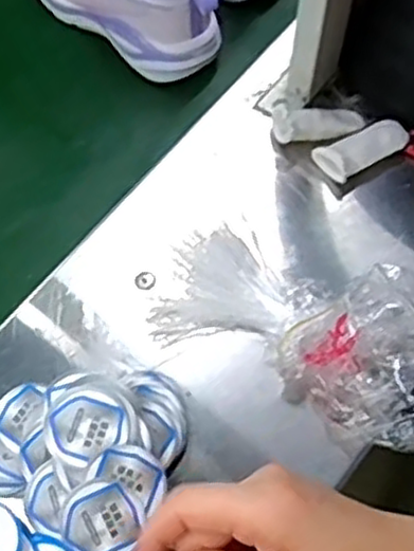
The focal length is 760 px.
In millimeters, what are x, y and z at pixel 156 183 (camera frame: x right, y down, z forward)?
(-39, -68, 572)

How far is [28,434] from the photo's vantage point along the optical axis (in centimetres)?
45.4

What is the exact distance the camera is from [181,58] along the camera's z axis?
0.626 m

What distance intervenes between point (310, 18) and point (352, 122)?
0.270 feet

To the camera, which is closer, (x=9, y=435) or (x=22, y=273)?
(x=9, y=435)

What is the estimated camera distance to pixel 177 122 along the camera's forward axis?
63.3cm

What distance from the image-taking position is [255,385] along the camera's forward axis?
2.038 feet

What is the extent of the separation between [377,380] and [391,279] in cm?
6.6

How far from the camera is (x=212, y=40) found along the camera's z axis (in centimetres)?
63.6

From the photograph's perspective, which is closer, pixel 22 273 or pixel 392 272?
pixel 392 272

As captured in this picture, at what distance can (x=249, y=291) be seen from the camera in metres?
0.510

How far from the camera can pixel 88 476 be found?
0.429 m

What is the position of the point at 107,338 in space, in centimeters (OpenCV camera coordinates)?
(-6.6, 4.3, 50.0)

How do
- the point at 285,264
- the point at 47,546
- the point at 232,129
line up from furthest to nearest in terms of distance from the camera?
the point at 232,129
the point at 285,264
the point at 47,546

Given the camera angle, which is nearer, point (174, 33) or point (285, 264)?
point (285, 264)

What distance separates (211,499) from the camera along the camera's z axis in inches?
12.47

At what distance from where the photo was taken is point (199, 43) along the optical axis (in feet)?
2.045

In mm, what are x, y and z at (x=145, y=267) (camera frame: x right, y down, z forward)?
(-43, -6, 527)

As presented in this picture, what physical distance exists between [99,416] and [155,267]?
127mm

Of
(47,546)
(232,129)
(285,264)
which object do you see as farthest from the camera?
(232,129)

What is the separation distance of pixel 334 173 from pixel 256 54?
14.1 cm

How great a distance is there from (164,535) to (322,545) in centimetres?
6.6

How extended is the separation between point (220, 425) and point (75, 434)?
0.692 ft
